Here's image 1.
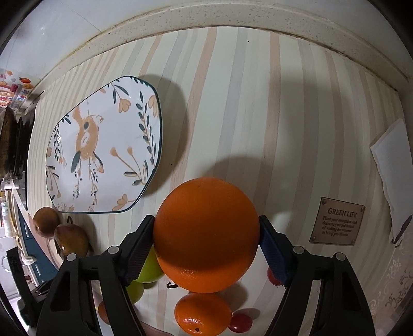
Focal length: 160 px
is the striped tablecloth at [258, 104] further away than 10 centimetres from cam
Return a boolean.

True

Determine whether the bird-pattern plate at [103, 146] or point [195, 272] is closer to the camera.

point [195, 272]

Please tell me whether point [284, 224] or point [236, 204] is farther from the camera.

point [284, 224]

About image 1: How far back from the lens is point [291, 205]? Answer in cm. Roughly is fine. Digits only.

13

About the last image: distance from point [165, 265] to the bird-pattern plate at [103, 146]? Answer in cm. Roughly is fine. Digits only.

17

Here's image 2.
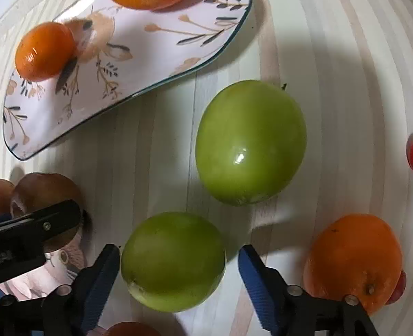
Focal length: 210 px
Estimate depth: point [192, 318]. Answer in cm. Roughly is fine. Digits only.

13

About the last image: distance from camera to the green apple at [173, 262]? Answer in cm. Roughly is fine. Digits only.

8

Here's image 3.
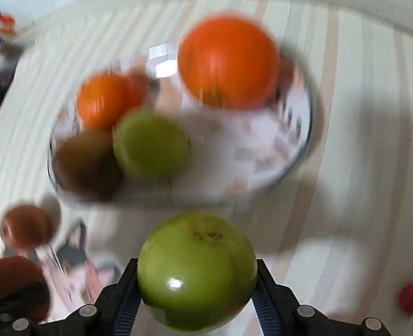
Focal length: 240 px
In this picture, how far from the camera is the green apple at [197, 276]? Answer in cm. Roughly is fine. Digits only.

8

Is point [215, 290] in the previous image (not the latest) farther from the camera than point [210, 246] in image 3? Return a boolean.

True

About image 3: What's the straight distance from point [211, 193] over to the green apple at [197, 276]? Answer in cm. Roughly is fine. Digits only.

10

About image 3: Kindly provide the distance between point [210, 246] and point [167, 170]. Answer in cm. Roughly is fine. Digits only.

11

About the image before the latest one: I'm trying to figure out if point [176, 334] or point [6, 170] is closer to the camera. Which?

point [176, 334]

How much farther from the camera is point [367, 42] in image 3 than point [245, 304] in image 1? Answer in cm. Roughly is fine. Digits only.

5

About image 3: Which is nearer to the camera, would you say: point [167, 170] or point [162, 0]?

point [167, 170]

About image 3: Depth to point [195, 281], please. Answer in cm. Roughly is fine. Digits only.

8

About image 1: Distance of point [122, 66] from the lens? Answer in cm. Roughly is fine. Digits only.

18

